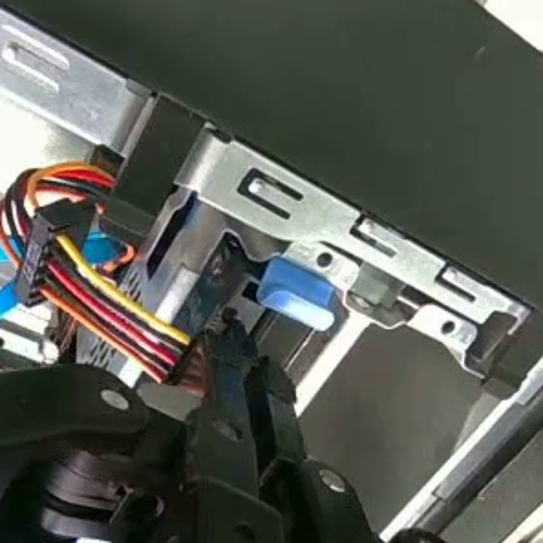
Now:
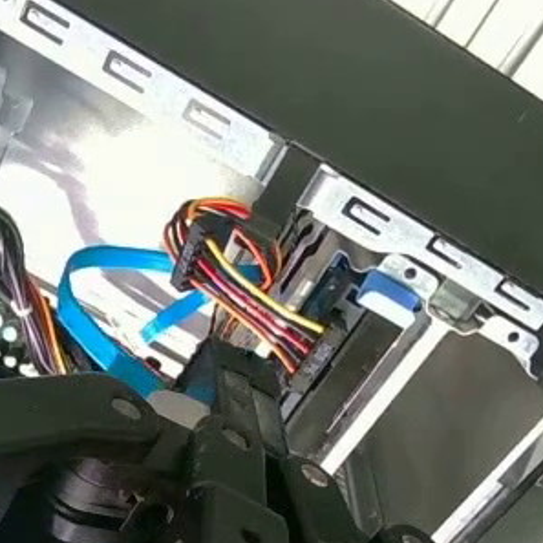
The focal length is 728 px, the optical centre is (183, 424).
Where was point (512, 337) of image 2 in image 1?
[447, 327]
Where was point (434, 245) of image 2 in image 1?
[359, 229]
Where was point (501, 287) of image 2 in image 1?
[443, 276]
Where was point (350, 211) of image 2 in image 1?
[248, 188]
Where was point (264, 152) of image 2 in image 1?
[121, 109]
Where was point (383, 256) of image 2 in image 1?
[290, 242]
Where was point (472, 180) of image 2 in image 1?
[413, 141]
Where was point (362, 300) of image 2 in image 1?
[267, 300]
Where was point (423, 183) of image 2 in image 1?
[348, 148]
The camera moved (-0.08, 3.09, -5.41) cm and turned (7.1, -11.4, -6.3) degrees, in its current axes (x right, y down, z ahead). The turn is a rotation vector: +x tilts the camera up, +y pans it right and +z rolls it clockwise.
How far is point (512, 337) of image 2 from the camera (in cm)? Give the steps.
Match in image 1: (447, 327)
Lens distortion: small
With the camera's turn undone = (447, 327) rotated by (-7.1, 11.4, 6.3) degrees = (629, 453)
Parallax in x = 629 - 512 = 117 px
Pixels from centre = 629 - 183 = 446 px
Depth = (focal length × move right - pixels from centre × move ahead) / parallax = (728 × (-0.08) - 446 × (-5.41)) / 117 = (-58.24 - (-2412.86)) / 117 = 2354.62 / 117 = 20.1 cm
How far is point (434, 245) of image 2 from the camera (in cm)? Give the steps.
Match in image 1: (359, 229)
Lens distortion: small
With the camera's turn undone = (359, 229) rotated by (-7.1, 11.4, 6.3) degrees = (533, 342)
Parallax in x = 533 - 434 = 99 px
Pixels from centre = 533 - 183 = 350 px
Depth = (focal length × move right - pixels from centre × move ahead) / parallax = (728 × (-0.08) - 350 × (-5.41)) / 99 = (-58.24 - (-1893.5)) / 99 = 1835.26 / 99 = 18.5 cm
